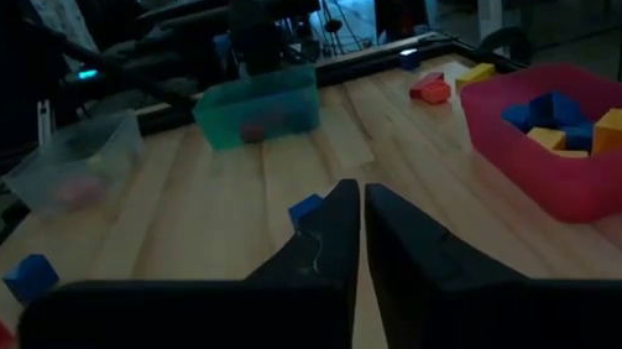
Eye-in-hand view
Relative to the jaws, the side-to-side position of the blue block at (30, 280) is 29.0 centimetres left.
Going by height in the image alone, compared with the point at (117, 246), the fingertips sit higher.
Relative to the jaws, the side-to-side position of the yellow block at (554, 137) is 20.4 centimetres right.
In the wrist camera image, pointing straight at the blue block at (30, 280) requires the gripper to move down.
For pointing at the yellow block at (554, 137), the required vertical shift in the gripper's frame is down.
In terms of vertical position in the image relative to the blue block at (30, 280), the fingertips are further up.
